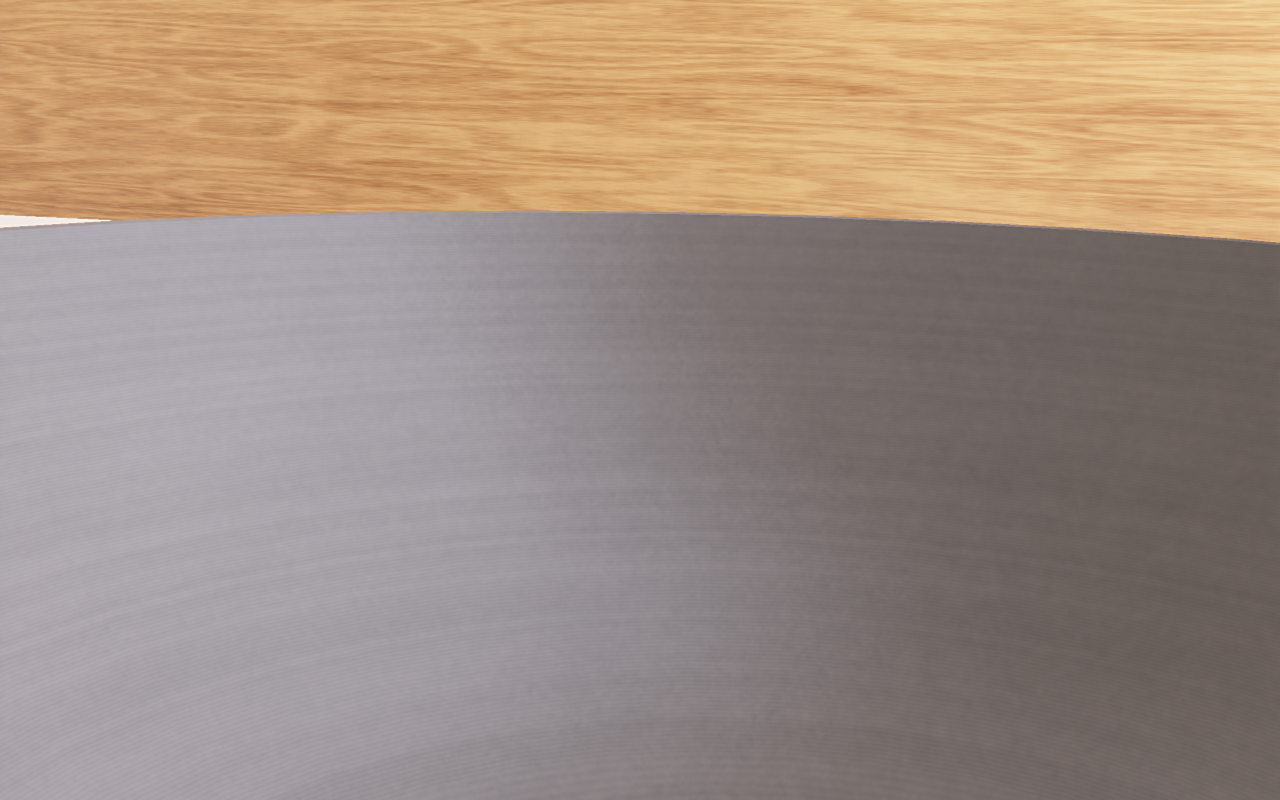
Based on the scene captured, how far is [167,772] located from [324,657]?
22mm

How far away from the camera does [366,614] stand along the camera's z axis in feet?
0.542

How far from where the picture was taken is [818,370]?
0.189 metres

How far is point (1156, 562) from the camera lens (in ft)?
0.552

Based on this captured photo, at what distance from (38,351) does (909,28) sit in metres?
2.401

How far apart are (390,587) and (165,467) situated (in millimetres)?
26

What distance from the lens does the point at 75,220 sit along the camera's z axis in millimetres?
740

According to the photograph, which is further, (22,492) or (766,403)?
(766,403)

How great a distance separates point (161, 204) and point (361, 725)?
10.026 ft

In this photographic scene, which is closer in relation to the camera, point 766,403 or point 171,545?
point 171,545

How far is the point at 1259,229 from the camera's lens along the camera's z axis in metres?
2.299

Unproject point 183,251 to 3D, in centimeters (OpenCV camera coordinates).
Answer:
(-4.9, -1.6, 17.0)

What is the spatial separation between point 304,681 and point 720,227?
0.074m

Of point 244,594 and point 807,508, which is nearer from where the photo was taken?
point 244,594

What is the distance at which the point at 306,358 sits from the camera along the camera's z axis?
0.577 feet

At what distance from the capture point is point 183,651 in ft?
0.499

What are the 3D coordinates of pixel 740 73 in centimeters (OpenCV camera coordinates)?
(16.1, -52.2, 256.0)

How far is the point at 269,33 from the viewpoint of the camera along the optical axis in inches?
113.82

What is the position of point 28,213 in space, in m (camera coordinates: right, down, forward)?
(-1.217, -0.371, 3.184)

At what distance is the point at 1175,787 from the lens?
0.151m

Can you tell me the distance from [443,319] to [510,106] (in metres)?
2.599
